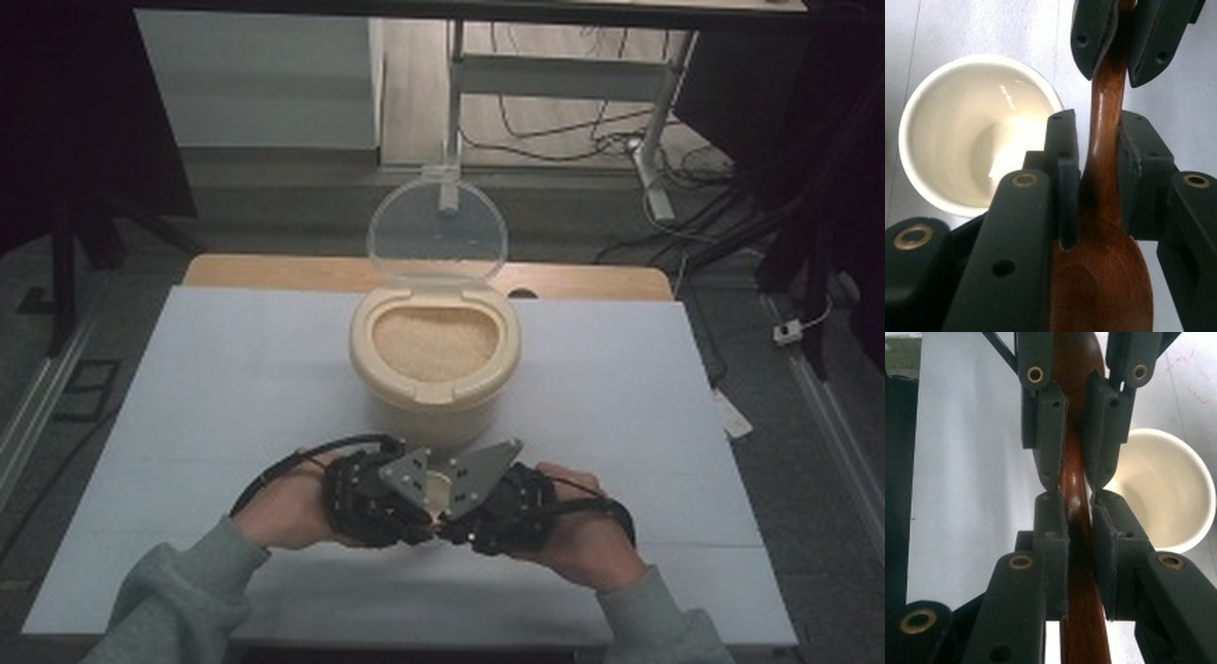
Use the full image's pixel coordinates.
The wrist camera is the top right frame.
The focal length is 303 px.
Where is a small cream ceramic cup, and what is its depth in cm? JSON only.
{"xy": [966, 128], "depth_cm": 14.9}
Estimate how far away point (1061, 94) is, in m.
0.19
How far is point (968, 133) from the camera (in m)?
0.15
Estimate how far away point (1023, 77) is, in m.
0.12
